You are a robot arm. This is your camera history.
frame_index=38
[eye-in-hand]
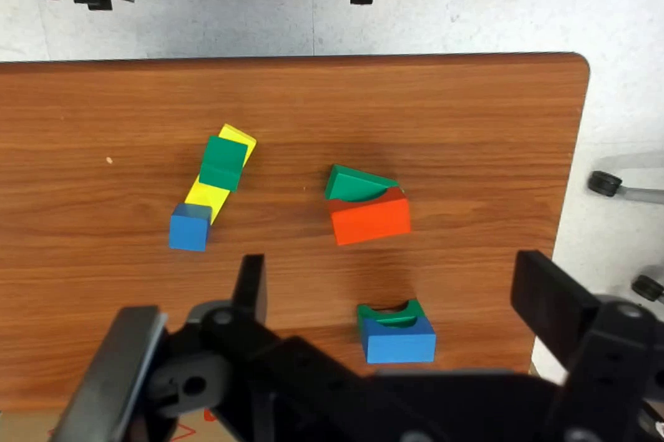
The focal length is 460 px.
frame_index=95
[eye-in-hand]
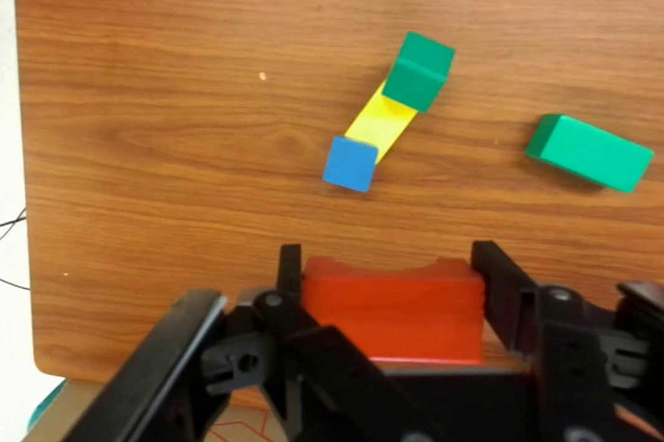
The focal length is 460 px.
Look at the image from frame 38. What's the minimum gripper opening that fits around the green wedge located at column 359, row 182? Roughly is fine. Around 1 inch, I'd say.
